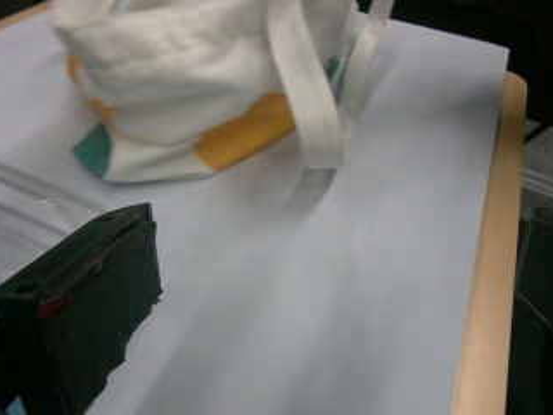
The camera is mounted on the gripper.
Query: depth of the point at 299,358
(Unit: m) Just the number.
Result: 0.200
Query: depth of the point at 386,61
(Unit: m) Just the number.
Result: 0.400
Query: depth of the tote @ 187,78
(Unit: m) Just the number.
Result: 0.210
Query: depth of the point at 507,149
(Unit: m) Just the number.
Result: 0.321
